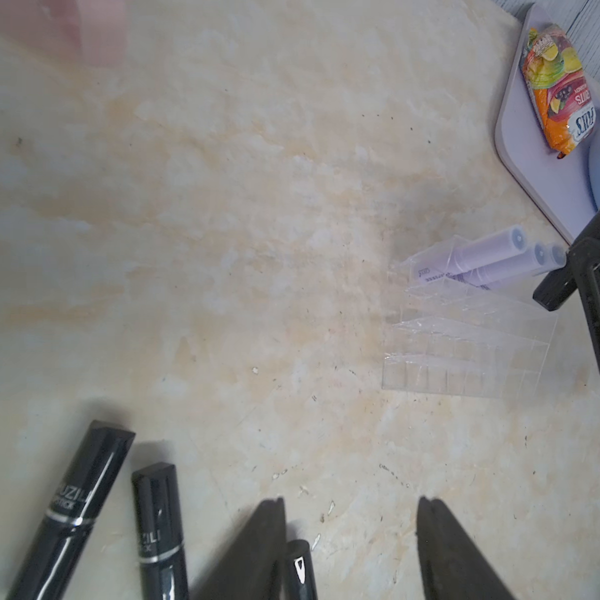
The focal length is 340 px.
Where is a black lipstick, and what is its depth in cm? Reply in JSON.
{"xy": [78, 498], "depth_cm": 14.7}
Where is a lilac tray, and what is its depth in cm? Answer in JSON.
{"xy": [555, 182], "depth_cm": 43.7}
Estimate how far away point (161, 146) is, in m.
0.19
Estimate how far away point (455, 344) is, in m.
0.31
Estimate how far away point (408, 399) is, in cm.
27.3
